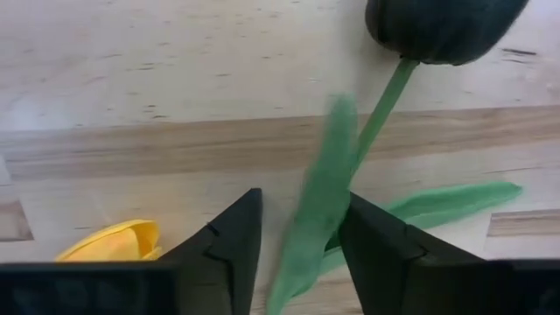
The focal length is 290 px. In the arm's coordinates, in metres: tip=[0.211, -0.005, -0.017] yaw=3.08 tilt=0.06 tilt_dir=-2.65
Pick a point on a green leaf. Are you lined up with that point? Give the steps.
Green leaf: at (324, 192)
Spot straight below the gripper: (306, 203)
Offset right in the image ≈ 0.006 m
Offset up in the image ≈ 0.007 m
Image right, in the arm's axes = (cos(yaw), sin(yaw)) = (cos(3.08), sin(3.08)) = (-0.998, 0.062)
Image up, in the arm's axes = (-sin(yaw), cos(yaw)) = (-0.062, -0.998)
Move = offset right × image right + offset up × image up = 0.006 × (-0.998, 0.062) + 0.007 × (-0.062, -0.998) = (-0.006, -0.007) m
Goal = tip + move = (0.211, -0.005) + (-0.006, -0.007) = (0.205, -0.012) m
Distance to move = √((-0.006)² + (-0.007)²) = 0.009 m
Lined up (within 0.02 m)? 0.009 < 0.02, so yes
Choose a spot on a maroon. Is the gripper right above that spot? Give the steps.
Maroon: at (446, 27)
Spot straight below the gripper: (306, 203)
Offset right in the image ≈ 0.027 m
Offset up in the image ≈ 0.060 m
Image right, in the arm's axes = (cos(yaw), sin(yaw)) = (cos(3.08), sin(3.08)) = (-0.998, 0.062)
Image up, in the arm's axes = (-sin(yaw), cos(yaw)) = (-0.062, -0.998)
Move = offset right × image right + offset up × image up = 0.027 × (-0.998, 0.062) + 0.060 × (-0.062, -0.998) = (-0.031, -0.058) m
Goal = tip + move = (0.211, -0.005) + (-0.031, -0.058) = (0.180, -0.063) m
Distance to move = √((-0.031)² + (-0.058)²) = 0.066 m
Lined up (within 0.02 m)? 0.066 ≥ 0.02, so no
